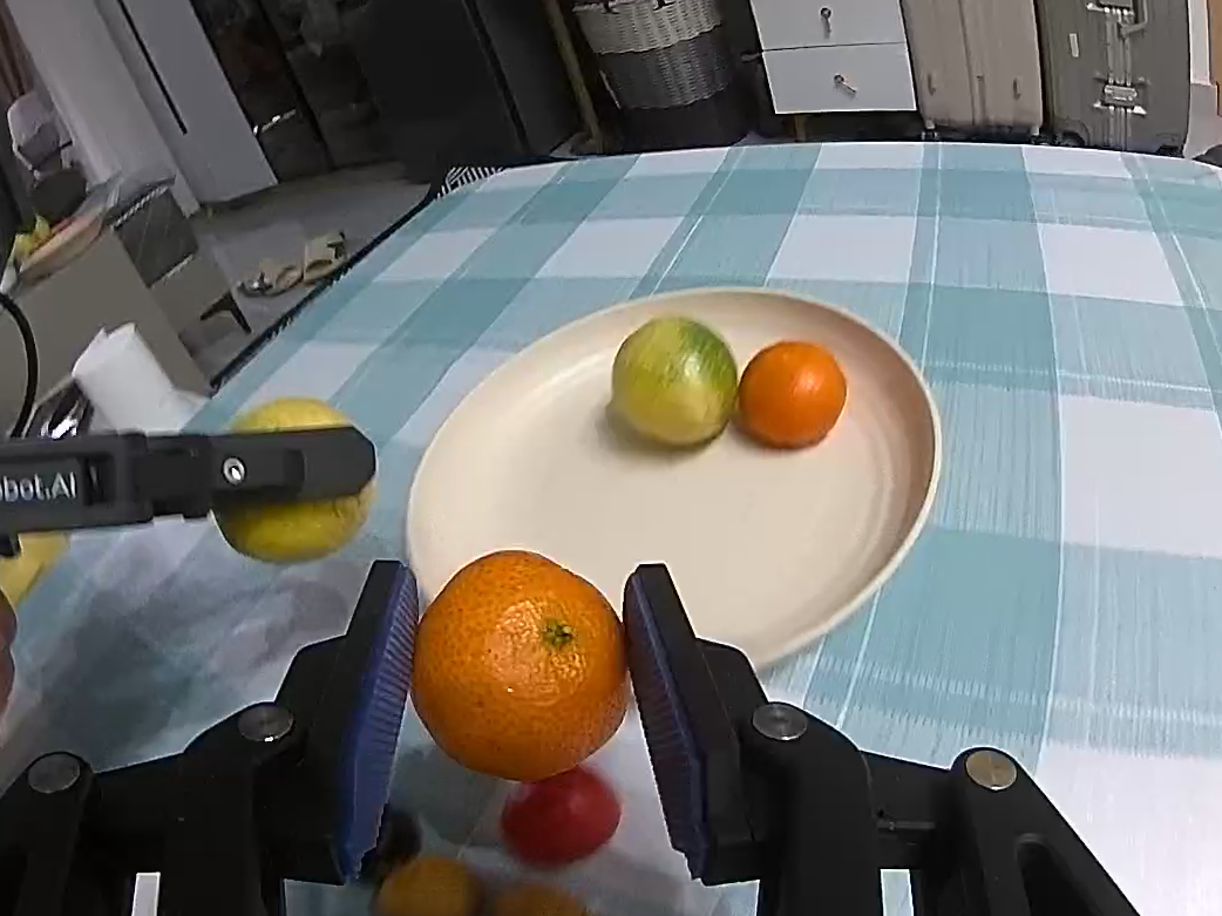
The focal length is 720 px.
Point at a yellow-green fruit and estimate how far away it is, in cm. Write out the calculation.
Location: (676, 372)
Edges: (613, 365), (736, 396)
Size in the image = sqrt((736 - 613)^2 + (396 - 365)^2) = 127 px
Actual size: about 4.7 cm
Distance from the camera = focal length * actual size / size in the image = 720 * 4.7 / 127 = 26.6 cm
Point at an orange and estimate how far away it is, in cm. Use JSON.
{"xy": [520, 664], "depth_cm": 10.2}
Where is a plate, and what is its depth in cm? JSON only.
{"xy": [774, 542], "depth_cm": 22.8}
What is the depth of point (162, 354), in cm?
116.7
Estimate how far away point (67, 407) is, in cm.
81.3
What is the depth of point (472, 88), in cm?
184.2
